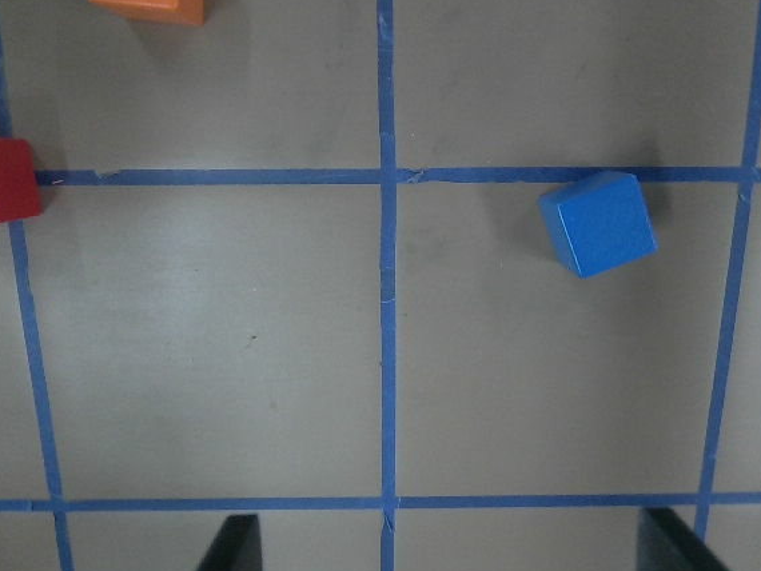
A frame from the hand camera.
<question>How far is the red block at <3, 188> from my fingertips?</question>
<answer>About 35.0 centimetres.</answer>
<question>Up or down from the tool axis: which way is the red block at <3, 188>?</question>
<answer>Up.</answer>
